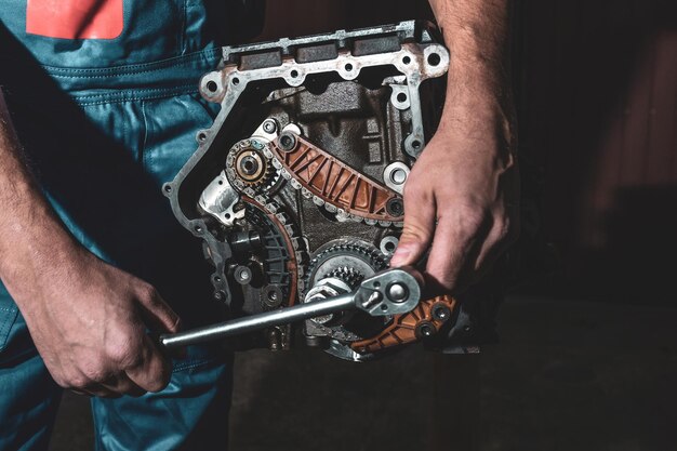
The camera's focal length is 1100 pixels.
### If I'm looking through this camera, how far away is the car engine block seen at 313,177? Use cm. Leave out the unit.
96.5

